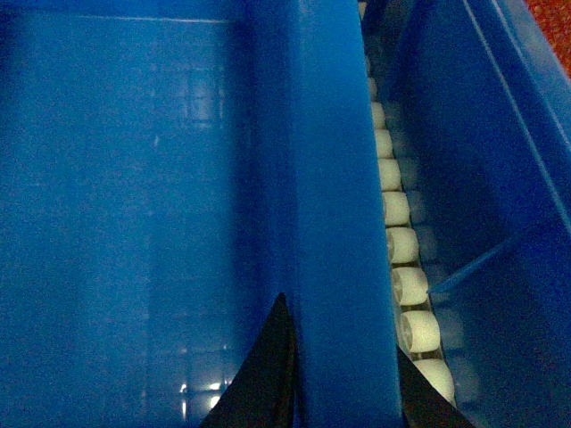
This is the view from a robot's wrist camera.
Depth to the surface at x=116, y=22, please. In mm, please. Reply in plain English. Close to 268 millimetres.
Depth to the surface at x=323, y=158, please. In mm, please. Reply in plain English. Close to 71 millimetres.
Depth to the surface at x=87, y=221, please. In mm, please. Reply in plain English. Close to 222 millimetres.
